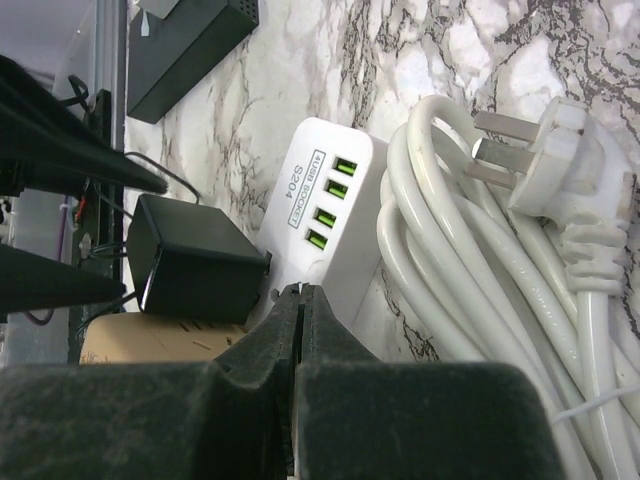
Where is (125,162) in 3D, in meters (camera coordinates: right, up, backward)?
(-0.078, 0.032, -0.153)

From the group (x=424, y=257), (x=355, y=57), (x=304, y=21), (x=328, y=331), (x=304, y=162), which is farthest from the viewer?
(x=304, y=21)

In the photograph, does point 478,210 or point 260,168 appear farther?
point 260,168

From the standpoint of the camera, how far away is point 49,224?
0.583 meters

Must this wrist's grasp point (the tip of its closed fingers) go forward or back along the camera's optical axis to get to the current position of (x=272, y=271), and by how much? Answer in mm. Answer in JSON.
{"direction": "forward", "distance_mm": 28}

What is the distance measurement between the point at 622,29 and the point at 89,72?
61.0 centimetres

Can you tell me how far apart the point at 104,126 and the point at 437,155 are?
17.43 inches

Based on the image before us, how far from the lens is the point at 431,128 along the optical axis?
12.6 centimetres

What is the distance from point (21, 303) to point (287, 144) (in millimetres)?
147

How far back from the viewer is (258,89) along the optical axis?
0.254m

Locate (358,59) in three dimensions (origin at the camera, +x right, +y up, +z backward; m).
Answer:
(0.018, 0.092, -0.197)

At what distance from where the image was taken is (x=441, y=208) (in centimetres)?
11.0

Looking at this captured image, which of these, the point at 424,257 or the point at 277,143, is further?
the point at 277,143

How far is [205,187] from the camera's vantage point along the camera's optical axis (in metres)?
0.286

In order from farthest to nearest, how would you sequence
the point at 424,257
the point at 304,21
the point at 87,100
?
the point at 87,100 > the point at 304,21 > the point at 424,257

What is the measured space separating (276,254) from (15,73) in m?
0.127

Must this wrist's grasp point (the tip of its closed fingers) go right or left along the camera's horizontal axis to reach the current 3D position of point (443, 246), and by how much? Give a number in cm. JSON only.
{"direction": "right", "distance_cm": 3.9}

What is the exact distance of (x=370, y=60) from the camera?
19.1 centimetres

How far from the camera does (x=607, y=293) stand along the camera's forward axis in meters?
0.104

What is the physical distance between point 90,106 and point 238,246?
43.8 centimetres

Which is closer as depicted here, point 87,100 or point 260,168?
point 260,168

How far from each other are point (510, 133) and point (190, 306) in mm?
131

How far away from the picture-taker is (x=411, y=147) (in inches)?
4.63

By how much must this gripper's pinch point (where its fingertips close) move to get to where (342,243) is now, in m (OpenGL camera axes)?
(0.013, 0.019, -0.004)

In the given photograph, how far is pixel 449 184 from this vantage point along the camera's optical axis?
134mm

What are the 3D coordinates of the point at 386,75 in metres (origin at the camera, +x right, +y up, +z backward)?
(0.030, 0.079, -0.183)

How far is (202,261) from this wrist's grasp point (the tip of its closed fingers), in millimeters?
42
